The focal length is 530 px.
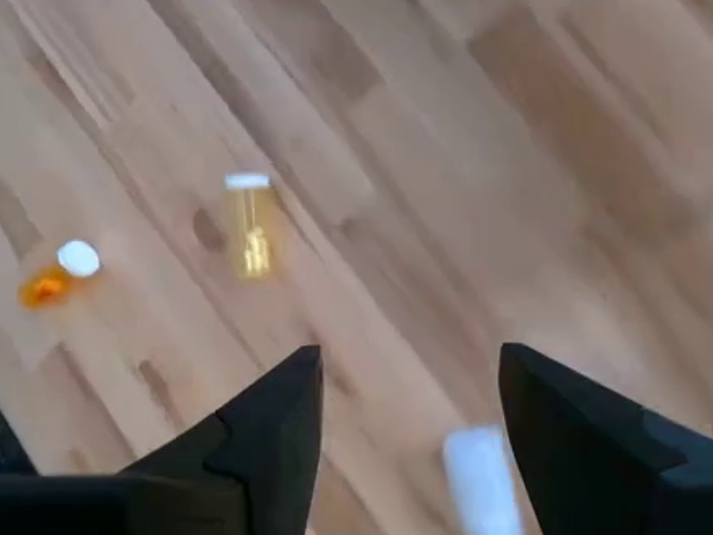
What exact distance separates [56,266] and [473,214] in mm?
307

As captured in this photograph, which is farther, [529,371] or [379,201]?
[379,201]

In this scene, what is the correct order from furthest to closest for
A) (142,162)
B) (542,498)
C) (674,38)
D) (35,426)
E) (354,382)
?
(35,426) > (142,162) > (354,382) > (674,38) > (542,498)

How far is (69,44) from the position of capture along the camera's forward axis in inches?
15.16

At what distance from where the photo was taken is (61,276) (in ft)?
1.294

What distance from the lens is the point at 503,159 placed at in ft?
0.966

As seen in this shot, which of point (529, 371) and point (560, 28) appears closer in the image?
point (529, 371)

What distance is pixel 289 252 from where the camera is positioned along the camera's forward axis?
34.0 centimetres

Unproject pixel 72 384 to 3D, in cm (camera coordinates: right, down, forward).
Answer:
(-21.8, 9.0, 40.6)

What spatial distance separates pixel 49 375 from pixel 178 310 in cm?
13.4

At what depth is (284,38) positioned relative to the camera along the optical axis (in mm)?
331

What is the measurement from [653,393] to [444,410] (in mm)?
114

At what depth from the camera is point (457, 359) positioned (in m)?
0.310

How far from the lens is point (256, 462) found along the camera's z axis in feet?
0.205

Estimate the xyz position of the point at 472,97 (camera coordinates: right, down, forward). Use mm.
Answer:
(66, -97, 297)

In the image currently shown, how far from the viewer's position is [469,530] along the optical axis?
30.9cm

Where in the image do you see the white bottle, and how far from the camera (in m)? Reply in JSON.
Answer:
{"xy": [480, 486], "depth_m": 0.297}

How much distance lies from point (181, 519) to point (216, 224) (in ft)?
1.070
